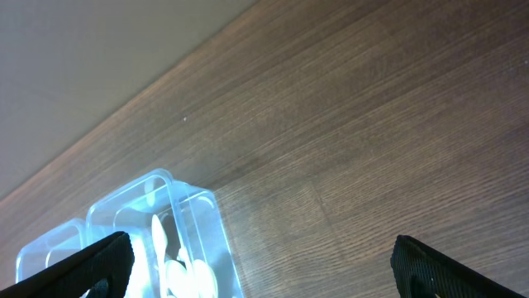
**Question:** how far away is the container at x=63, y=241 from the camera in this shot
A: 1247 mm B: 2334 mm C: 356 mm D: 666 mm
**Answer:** C

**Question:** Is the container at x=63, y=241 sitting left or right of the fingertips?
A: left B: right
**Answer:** A

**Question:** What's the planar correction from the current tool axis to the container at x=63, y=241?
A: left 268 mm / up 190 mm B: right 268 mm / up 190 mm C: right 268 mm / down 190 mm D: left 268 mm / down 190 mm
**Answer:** D

